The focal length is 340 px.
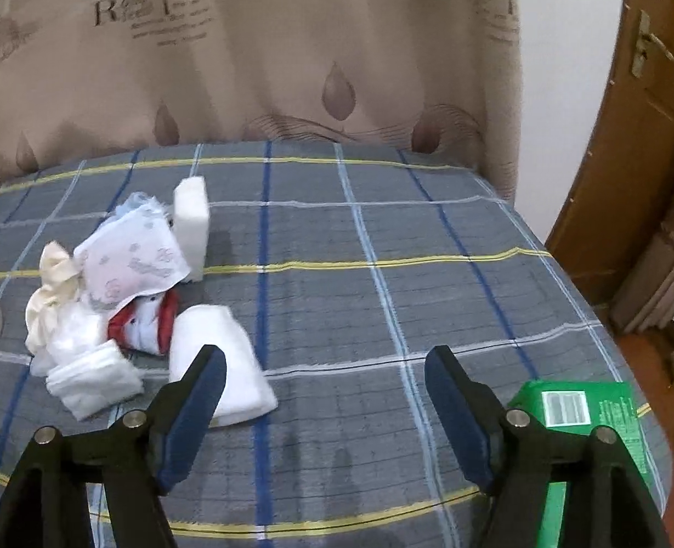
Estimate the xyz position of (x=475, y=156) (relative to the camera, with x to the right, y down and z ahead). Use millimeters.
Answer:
(247, -206, 537)

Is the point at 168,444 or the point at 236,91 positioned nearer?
the point at 168,444

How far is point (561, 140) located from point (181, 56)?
0.725 m

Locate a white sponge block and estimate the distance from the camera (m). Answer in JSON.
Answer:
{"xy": [191, 218], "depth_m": 0.238}

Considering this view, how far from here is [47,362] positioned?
0.544ft

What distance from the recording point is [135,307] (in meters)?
0.219

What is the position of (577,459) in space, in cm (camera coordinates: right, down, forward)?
(5.8, 4.5, 5.6)

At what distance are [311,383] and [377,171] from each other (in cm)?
33.4

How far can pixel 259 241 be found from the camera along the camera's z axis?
32.8 centimetres

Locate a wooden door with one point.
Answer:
(656, 108)

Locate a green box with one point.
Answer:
(610,406)

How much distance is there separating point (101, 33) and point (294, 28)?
0.288m

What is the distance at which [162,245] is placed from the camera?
229 mm

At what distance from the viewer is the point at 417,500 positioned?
6.44 inches

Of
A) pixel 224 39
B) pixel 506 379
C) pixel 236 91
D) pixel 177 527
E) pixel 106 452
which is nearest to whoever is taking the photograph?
pixel 106 452

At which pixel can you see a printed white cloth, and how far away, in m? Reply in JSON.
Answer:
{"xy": [129, 263], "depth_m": 0.217}

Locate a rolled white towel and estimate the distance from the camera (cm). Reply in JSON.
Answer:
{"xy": [242, 383], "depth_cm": 18.1}

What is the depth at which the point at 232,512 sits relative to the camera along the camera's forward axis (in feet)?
0.483

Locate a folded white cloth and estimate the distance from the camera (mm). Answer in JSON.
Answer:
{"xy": [93, 385], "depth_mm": 164}

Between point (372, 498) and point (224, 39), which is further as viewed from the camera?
point (224, 39)

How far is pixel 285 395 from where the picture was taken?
0.210 m

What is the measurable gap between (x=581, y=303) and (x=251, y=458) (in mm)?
341

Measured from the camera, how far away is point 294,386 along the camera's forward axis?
21.7cm
